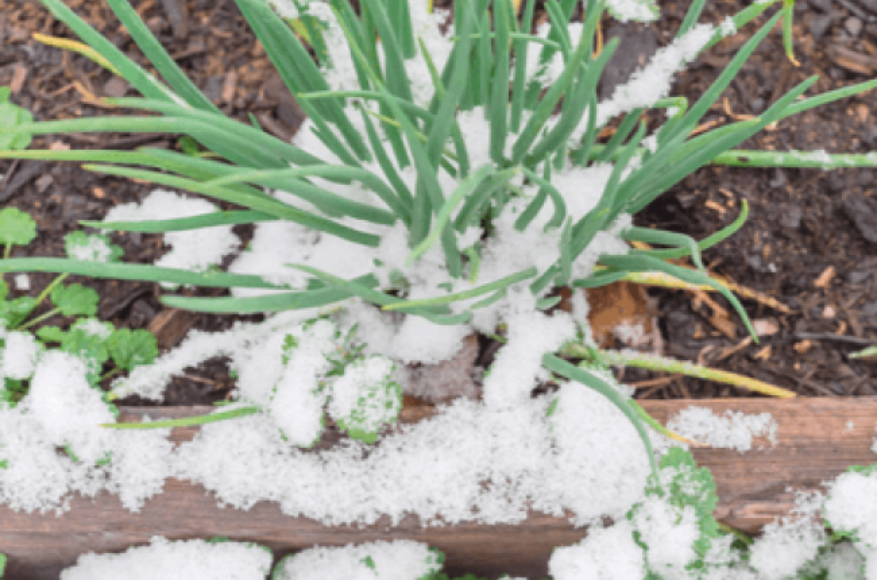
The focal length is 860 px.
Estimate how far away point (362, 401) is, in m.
0.450
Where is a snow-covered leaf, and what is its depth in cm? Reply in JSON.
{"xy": [91, 247], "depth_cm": 55.4}
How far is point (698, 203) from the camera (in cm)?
56.0
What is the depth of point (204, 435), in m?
0.490
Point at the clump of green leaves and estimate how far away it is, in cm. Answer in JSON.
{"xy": [683, 497], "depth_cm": 44.2}
